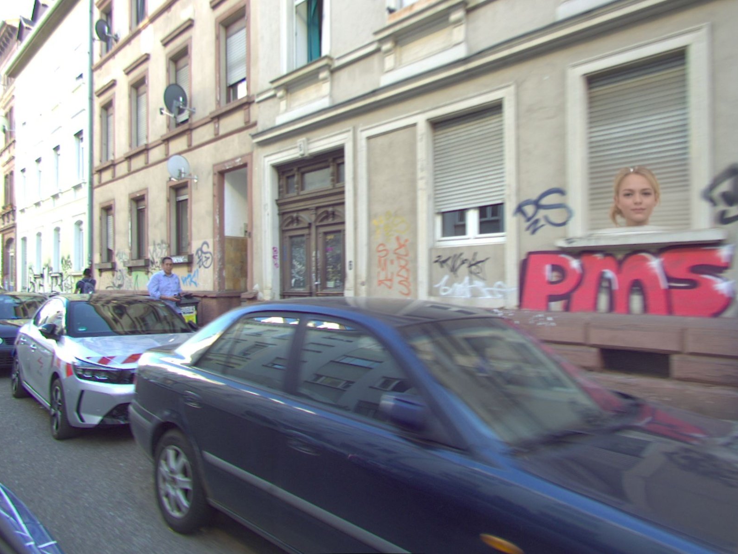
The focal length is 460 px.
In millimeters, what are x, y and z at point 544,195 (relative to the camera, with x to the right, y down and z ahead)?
(2120, -957, 5532)

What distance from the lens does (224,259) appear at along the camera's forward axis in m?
10.7

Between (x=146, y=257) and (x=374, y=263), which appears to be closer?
(x=374, y=263)

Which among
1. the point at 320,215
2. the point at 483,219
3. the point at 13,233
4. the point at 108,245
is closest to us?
the point at 483,219

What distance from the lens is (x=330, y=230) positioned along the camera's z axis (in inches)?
328

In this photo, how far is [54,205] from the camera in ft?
63.1

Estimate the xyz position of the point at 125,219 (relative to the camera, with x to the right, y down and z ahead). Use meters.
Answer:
(-7.47, -1.73, 14.19)

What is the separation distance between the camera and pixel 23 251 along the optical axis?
905 inches

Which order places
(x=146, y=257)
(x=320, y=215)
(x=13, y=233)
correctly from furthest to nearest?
(x=13, y=233)
(x=146, y=257)
(x=320, y=215)

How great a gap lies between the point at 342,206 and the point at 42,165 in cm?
1920

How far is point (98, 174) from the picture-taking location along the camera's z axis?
15572mm

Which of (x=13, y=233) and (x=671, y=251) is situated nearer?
(x=671, y=251)

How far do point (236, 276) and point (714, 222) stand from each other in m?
9.16

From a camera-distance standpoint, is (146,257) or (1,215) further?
(1,215)

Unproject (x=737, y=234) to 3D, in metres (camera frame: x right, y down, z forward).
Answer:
(3.47, -0.39, 4.29)

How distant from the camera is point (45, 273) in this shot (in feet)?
65.3

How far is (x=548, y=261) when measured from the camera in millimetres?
5523

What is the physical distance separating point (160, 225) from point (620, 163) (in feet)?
36.7

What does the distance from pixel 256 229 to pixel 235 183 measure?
2.02m

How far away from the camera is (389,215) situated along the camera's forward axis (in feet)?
23.6

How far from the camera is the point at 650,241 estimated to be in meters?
4.73

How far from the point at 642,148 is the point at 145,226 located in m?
12.4

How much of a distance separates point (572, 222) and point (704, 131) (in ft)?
4.82
